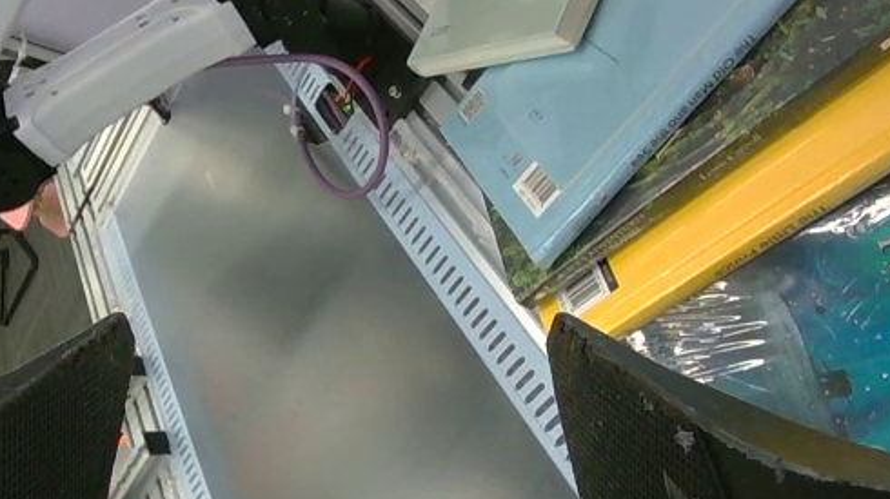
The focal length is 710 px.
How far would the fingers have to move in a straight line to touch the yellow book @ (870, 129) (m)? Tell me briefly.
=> My estimate: 0.244 metres.
